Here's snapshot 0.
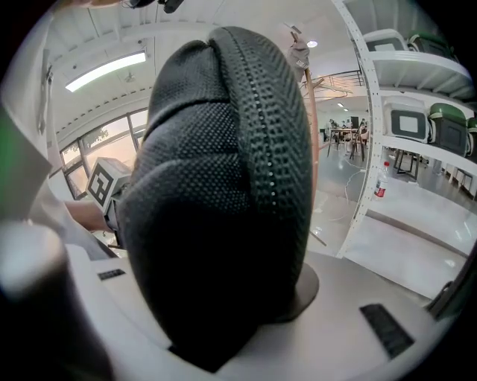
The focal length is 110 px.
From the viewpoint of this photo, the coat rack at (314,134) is 23.5 inches away.
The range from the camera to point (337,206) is 43.7 inches.
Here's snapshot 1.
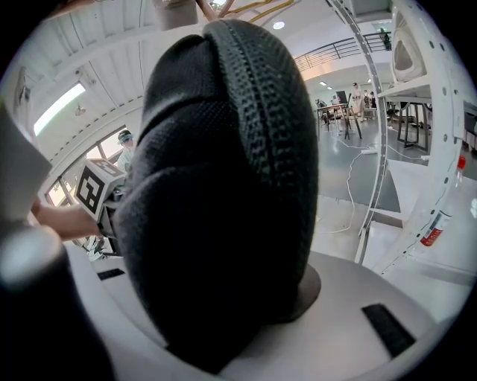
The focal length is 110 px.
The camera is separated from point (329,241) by 29.9 inches.
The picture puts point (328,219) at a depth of 34.2 inches.
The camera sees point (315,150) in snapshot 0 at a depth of 24.8 inches.
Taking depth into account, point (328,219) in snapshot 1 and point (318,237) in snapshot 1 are 7.8 inches apart.
